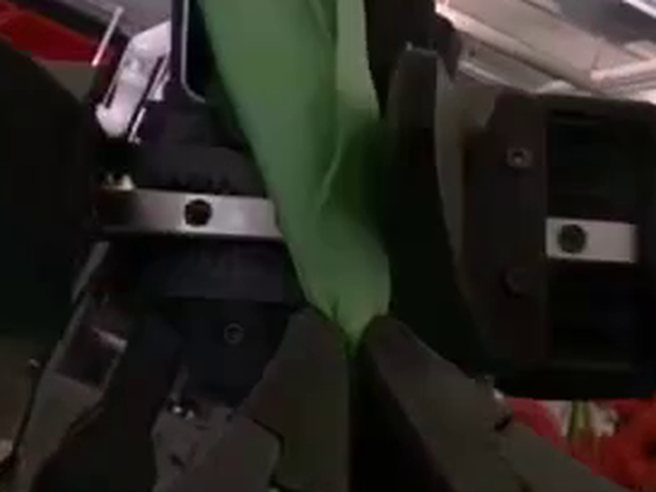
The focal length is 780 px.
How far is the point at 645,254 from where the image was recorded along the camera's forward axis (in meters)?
0.17

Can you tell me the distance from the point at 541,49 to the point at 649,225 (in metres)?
5.01

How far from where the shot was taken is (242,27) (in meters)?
0.12

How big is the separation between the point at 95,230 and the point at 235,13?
0.214 ft

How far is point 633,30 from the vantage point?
12.109ft

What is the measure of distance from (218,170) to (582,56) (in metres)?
4.95

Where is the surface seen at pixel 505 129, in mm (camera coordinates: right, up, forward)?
(35, 23, 156)

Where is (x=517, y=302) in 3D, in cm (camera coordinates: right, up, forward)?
(3.6, -1.1, 15.1)

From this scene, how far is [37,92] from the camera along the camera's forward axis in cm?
15.1

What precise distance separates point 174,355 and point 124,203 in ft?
0.12

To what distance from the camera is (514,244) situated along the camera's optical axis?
0.15 m

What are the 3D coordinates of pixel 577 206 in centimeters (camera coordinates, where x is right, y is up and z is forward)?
(5.3, 0.9, 17.0)

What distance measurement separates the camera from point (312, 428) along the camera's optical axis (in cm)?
7.2

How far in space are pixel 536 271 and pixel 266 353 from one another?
0.06 m

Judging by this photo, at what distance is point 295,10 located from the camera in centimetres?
12.5

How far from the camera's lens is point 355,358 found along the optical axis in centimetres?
9.4

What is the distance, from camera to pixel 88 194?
163mm

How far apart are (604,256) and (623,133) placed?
27mm
